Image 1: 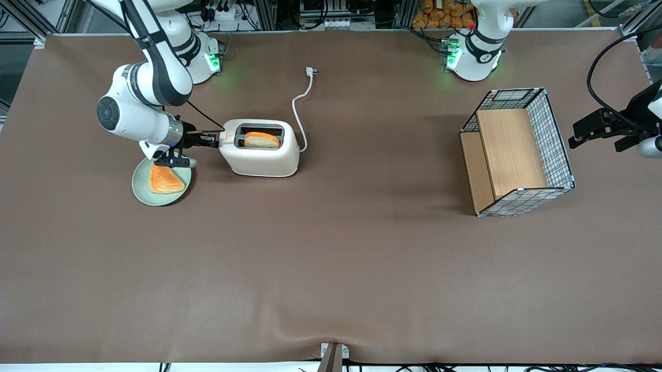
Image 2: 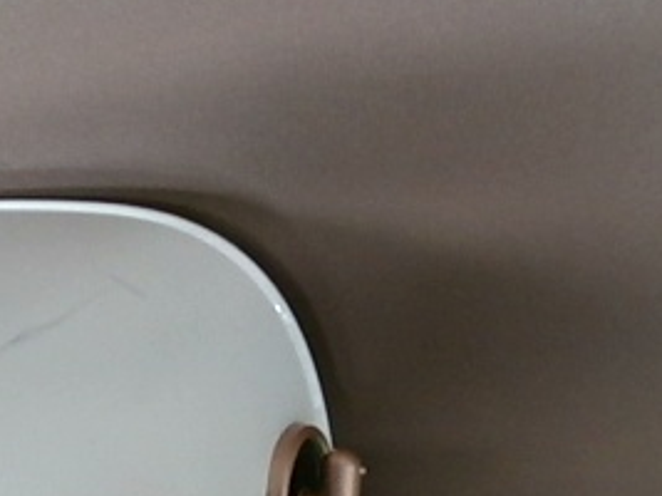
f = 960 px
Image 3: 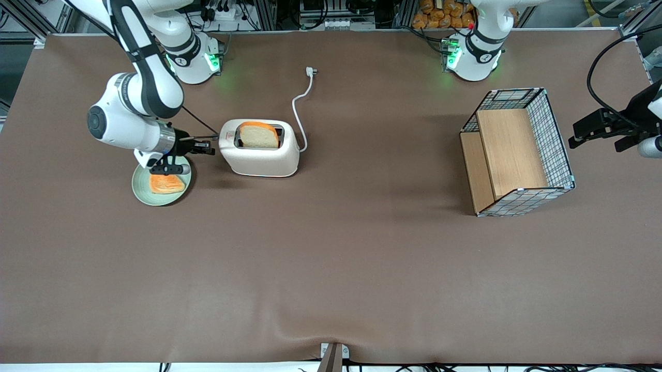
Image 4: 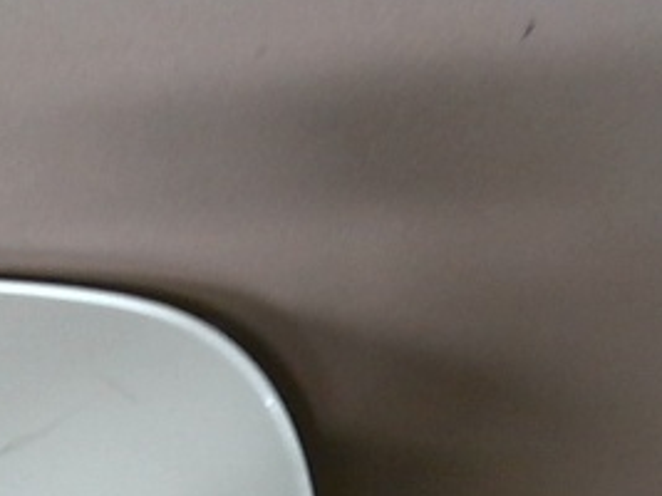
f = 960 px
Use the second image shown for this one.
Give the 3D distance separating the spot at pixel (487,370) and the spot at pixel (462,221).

1.6 inches

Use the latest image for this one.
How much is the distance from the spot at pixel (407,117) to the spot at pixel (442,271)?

1.4 inches

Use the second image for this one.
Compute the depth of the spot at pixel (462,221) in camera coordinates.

9.0 inches

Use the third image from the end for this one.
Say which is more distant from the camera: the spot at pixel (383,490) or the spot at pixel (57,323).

the spot at pixel (383,490)

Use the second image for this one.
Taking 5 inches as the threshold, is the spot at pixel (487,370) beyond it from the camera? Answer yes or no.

yes

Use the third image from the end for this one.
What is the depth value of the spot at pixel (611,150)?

8.5 inches

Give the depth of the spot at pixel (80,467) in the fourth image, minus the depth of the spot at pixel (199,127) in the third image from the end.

-2.3 inches

